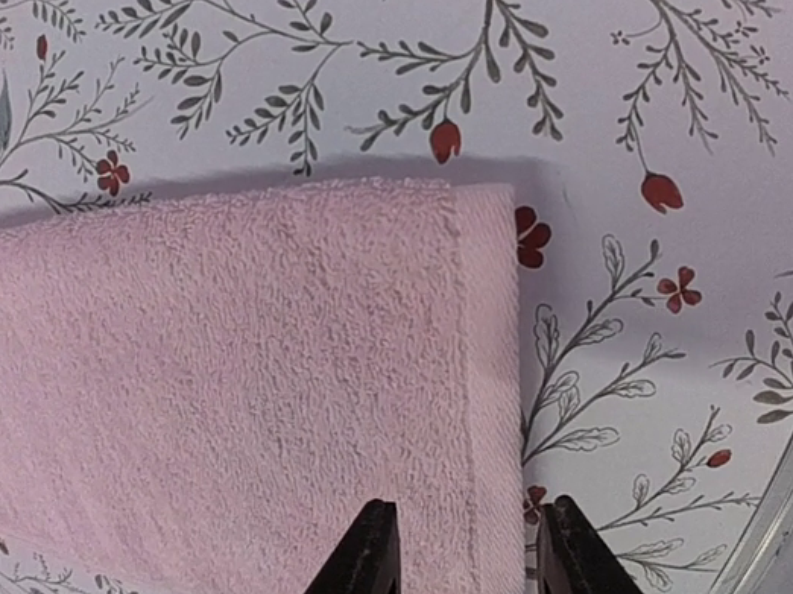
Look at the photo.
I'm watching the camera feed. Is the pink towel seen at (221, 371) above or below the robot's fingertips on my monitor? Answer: In the picture, the pink towel seen at (221, 371) is above the robot's fingertips.
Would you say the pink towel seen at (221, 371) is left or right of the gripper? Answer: Confirmed: left.
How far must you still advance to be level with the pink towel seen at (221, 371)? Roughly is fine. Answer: That'd be 5 cm.
